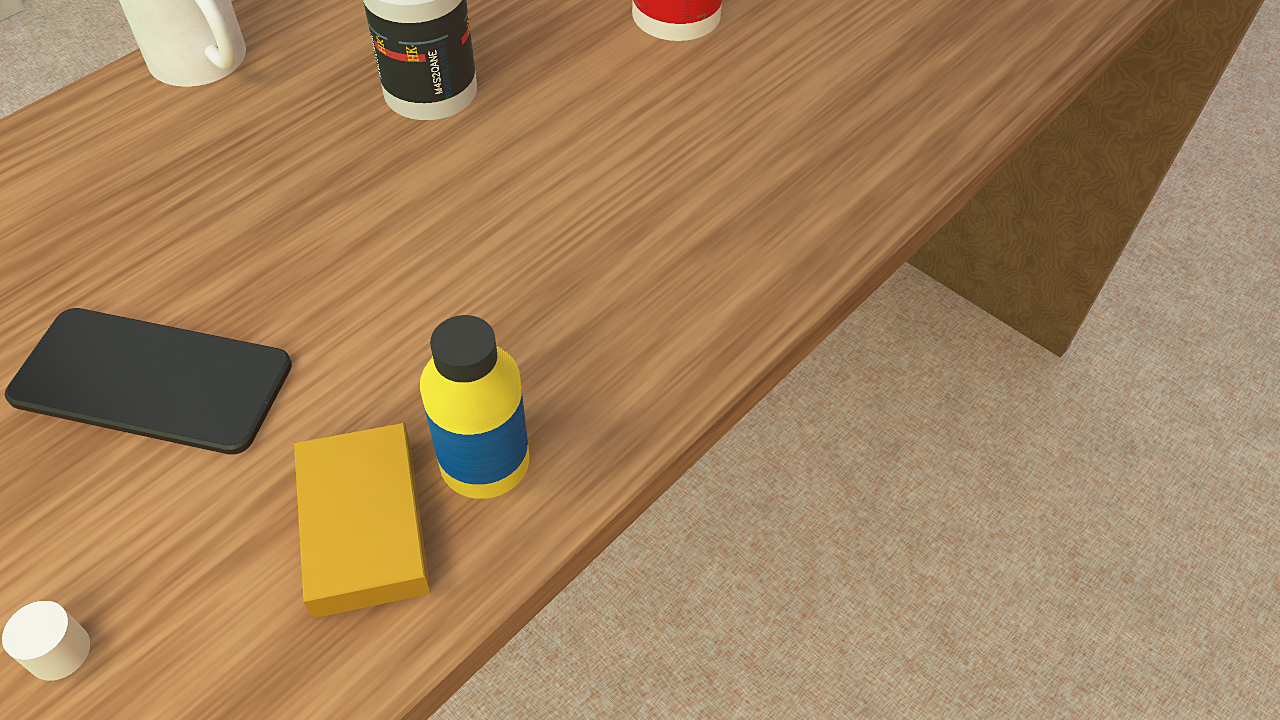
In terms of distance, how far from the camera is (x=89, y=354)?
0.61 m

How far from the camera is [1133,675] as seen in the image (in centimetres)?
138.2

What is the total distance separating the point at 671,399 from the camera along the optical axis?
0.61 meters

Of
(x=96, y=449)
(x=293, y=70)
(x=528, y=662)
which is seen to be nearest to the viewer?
(x=96, y=449)

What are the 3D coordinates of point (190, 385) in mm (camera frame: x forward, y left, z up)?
(600, 251, -14)

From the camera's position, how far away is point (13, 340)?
626 millimetres

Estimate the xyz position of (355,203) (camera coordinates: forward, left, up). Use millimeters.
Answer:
(697, 184, 101)

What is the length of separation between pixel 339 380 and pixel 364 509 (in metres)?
0.10

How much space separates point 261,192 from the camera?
70.1cm

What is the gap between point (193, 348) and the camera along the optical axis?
61.5cm

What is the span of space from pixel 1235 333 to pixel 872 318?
0.58m

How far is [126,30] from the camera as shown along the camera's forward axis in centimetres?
212.0

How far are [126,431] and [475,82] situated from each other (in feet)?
1.10

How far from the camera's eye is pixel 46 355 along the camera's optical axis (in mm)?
610

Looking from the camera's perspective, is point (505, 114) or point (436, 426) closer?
point (436, 426)

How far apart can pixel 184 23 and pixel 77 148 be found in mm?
110

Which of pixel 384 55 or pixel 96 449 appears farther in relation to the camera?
pixel 384 55
